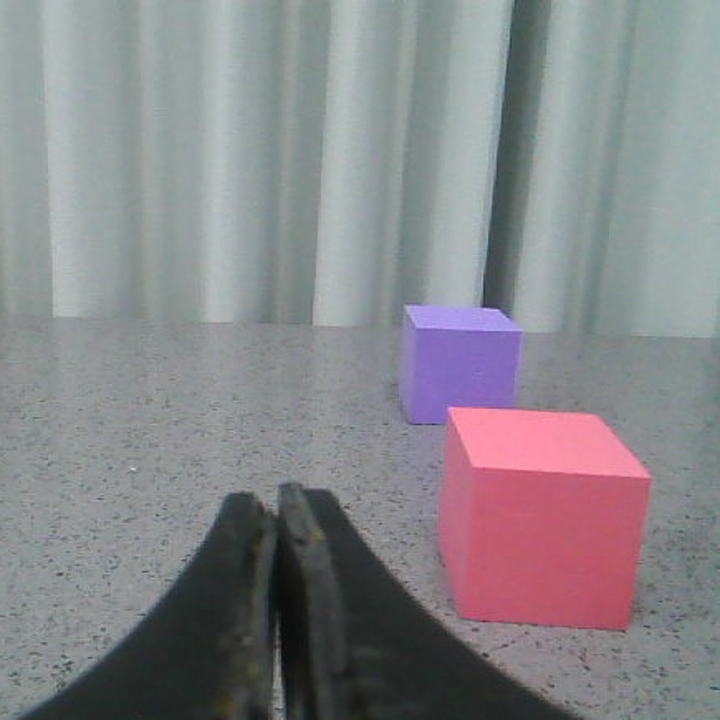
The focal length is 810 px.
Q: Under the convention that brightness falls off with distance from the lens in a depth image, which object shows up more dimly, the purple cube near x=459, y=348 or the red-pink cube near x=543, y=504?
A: the purple cube
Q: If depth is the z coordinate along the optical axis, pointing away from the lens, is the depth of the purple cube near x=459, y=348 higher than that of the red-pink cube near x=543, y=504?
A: yes
